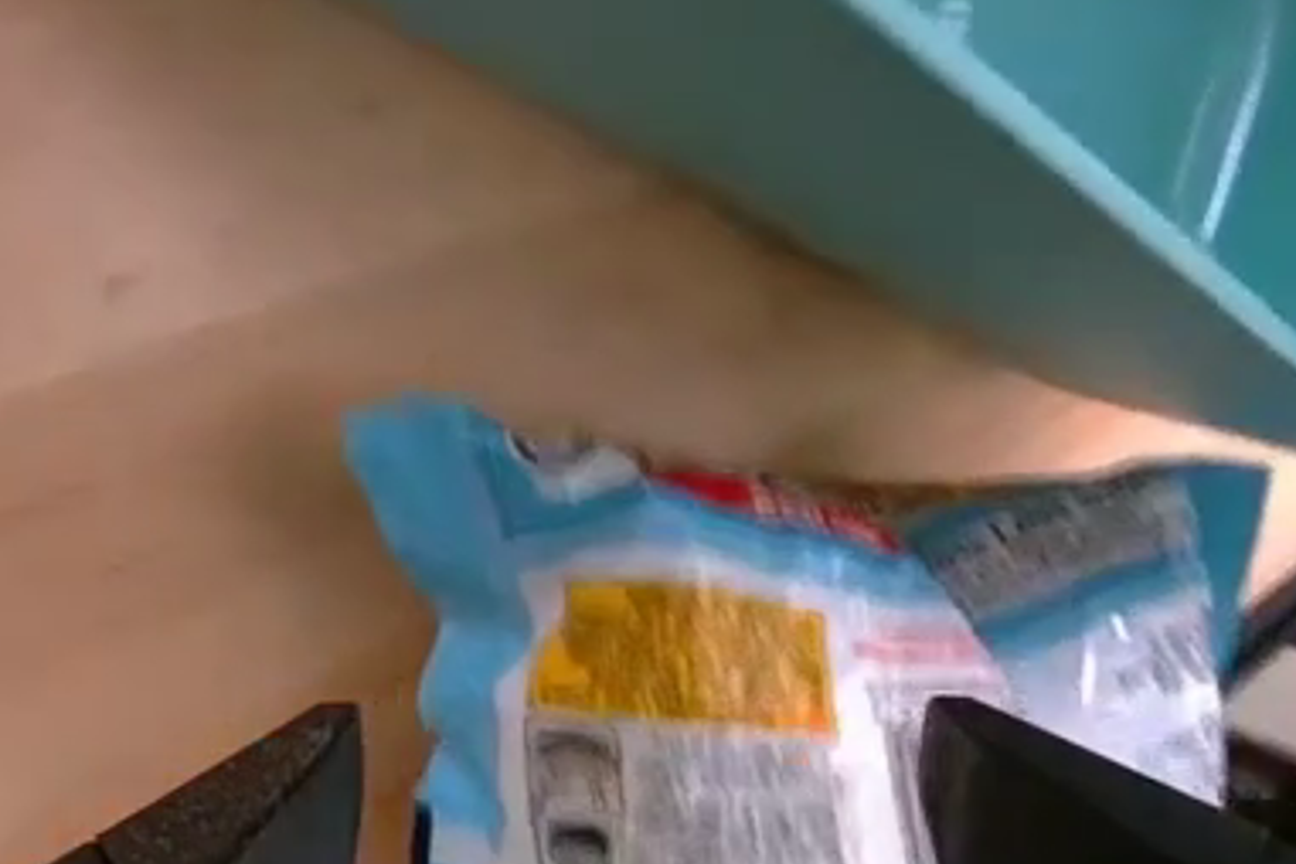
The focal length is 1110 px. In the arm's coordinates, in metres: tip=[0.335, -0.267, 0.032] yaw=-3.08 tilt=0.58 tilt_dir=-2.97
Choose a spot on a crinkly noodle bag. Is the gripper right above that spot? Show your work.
Crinkly noodle bag: at (814, 777)
Where the gripper would land: (594, 709)
Gap right in the picture ≈ 0.022 m
Gap up in the picture ≈ -0.008 m
Picture right, in the arm's axes = (cos(yaw), sin(yaw)) = (cos(-3.08), sin(-3.08)) = (-0.998, -0.062)
Picture up, in the arm's axes = (-sin(yaw), cos(yaw)) = (0.062, -0.998)
Move = gap right · picture right + gap up · picture up = 0.022 · (-0.998, -0.062) + (-0.008) · (0.062, -0.998) = (-0.022, 0.007) m
New position = tip + move = (0.335, -0.267) + (-0.022, 0.007) = (0.313, -0.260) m
Length of the move = √((-0.022)² + 0.007²) = 0.023 m
Lined up (within 0.02 m)? 0.023 ≥ 0.02, so no
